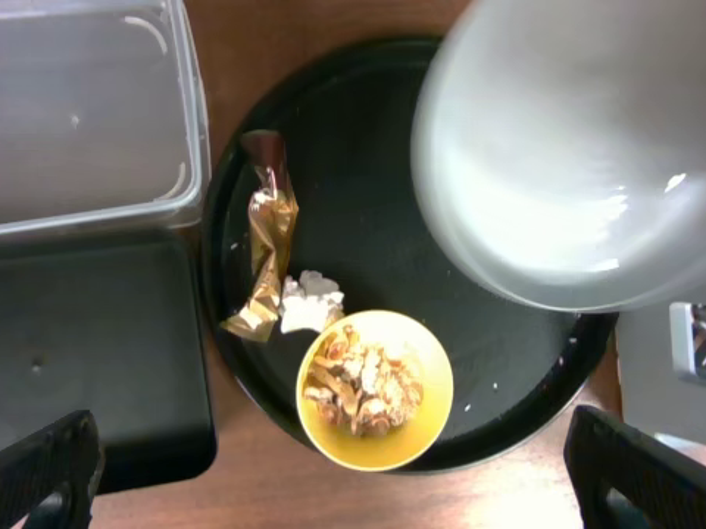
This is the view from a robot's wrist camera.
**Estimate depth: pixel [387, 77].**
~40.9 centimetres

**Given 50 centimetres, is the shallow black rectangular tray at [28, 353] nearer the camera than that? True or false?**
true

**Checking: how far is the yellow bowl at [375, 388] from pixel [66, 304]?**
~25.1 centimetres

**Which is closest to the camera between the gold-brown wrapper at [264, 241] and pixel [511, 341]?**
the gold-brown wrapper at [264, 241]

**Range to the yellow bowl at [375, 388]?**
~38.5 centimetres

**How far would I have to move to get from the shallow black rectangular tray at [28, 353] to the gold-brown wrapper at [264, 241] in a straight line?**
~20.2 centimetres

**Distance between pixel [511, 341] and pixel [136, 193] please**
~34.1 centimetres

